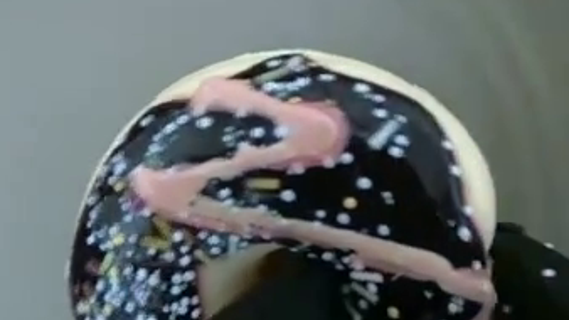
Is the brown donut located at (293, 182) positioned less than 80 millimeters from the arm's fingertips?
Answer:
yes
